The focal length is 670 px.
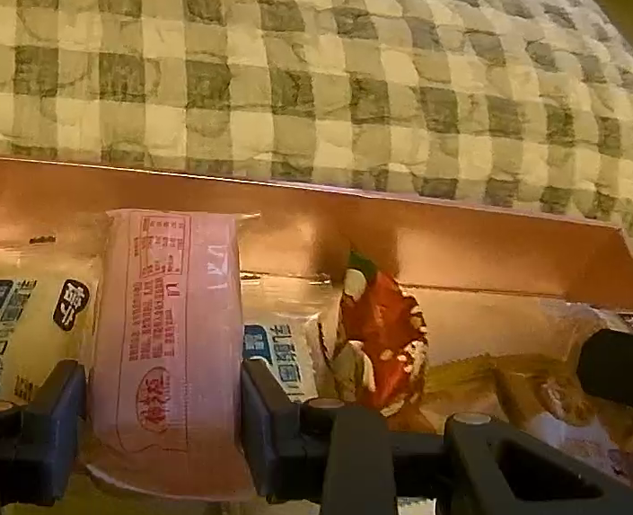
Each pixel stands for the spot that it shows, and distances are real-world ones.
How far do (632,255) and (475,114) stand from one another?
0.085 m

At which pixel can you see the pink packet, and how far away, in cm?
(166,329), 14.8 cm

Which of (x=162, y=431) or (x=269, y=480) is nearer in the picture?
(x=269, y=480)

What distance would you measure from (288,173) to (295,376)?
0.078m

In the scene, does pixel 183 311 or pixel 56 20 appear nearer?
pixel 183 311

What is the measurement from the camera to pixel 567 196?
0.929 ft

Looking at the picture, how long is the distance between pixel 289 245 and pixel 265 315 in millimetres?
35

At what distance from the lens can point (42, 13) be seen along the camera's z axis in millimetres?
212

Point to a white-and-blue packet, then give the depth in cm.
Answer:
(21, 329), 18.1 cm

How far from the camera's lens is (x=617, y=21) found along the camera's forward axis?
1.465 m

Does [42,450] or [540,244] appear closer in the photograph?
[42,450]

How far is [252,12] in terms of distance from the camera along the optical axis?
24.3cm

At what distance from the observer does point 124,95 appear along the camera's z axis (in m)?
0.220

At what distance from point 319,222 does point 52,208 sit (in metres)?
0.090

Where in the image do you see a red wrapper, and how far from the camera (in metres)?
(380, 329), 0.202 metres

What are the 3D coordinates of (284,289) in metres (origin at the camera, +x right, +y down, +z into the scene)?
(-0.012, 0.012, 0.242)

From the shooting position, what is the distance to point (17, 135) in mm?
207

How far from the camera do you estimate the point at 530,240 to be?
0.825 ft

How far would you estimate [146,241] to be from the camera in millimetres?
165

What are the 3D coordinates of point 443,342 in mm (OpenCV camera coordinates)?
(49, 32, 248)

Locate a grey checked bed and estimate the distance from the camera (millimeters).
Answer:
[164,41], 226 millimeters

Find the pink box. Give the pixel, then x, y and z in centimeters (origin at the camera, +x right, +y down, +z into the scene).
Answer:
[344, 209], at (1.0, -1.6, 22.7)
